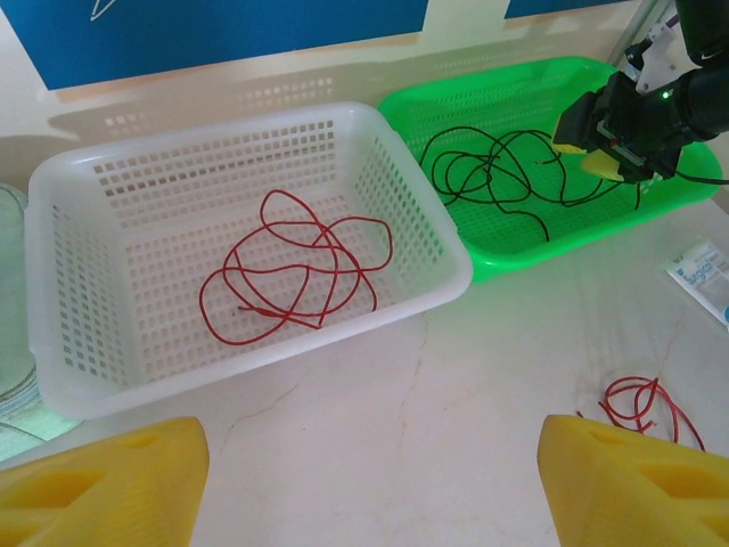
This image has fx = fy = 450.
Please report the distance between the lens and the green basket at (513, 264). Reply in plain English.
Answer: It's roughly 419 millimeters from the lens.
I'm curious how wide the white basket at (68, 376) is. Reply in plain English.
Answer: 355 millimeters, roughly.
